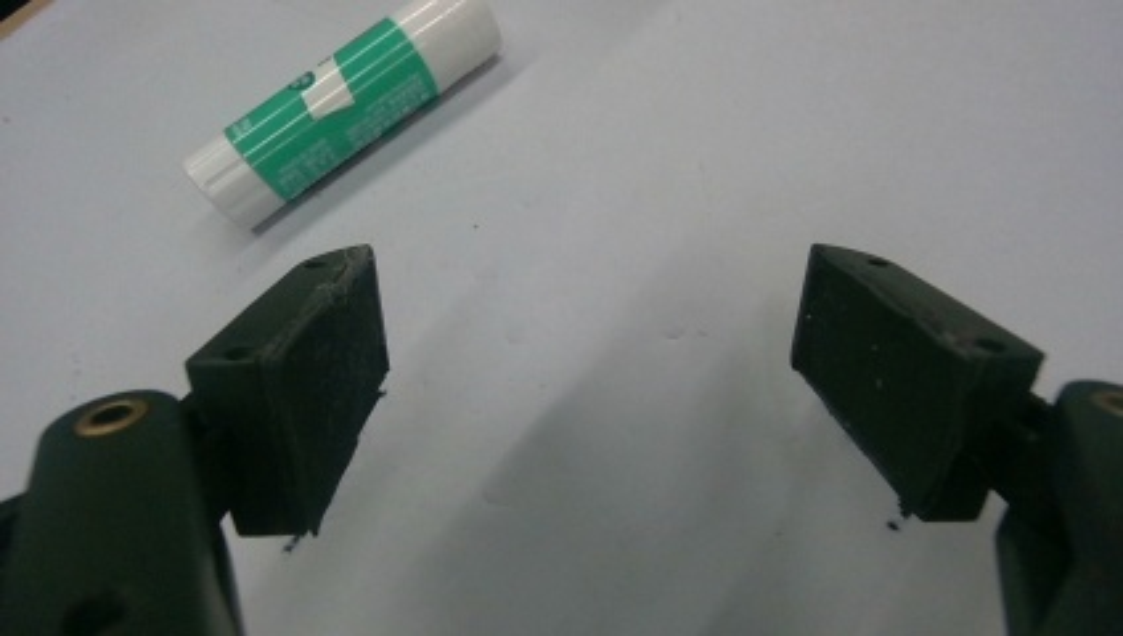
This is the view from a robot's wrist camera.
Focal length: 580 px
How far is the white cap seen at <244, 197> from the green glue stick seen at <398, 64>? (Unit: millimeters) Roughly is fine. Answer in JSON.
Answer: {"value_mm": 56}
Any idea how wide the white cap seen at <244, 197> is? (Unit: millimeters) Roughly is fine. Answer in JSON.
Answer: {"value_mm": 14}
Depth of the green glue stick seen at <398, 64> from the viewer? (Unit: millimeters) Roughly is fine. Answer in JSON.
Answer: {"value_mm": 161}
